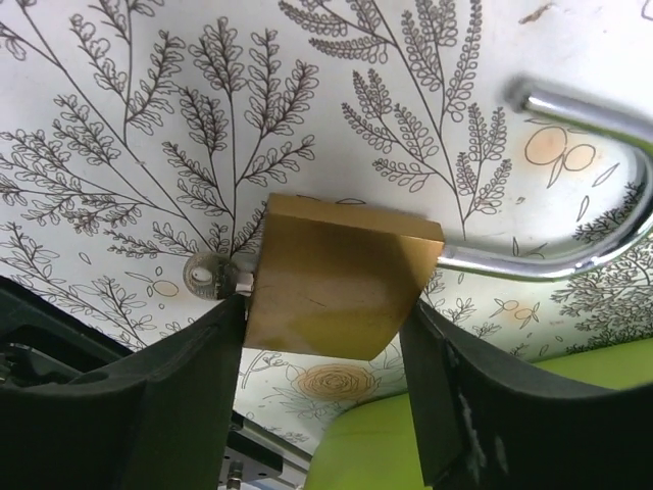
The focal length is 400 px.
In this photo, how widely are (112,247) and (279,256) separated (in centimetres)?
5.8

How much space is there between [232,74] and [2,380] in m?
0.186

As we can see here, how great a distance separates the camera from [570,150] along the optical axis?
0.344 ft

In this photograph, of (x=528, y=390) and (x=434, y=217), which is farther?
(x=434, y=217)

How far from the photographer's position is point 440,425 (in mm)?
92

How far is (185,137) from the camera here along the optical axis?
0.334 feet

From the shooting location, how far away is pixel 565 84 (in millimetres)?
92

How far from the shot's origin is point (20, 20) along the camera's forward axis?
0.083 metres

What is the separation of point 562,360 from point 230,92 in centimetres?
16.8

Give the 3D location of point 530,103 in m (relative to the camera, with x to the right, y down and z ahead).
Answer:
(0.049, -0.035, 0.096)

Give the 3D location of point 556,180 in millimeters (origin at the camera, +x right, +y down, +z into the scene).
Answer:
(64, -19, 112)

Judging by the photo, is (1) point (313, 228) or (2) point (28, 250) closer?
(1) point (313, 228)

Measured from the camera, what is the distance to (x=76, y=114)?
97 mm

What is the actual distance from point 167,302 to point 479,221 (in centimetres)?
11.4

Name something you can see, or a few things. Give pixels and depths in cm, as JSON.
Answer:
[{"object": "padlock", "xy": [342, 281], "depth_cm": 12.2}, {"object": "key", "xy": [209, 276], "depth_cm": 13.8}, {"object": "shackle", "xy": [551, 268], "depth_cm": 13.6}]

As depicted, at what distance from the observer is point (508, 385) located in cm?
6.6

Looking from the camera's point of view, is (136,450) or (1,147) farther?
(1,147)

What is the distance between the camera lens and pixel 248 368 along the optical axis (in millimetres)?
186
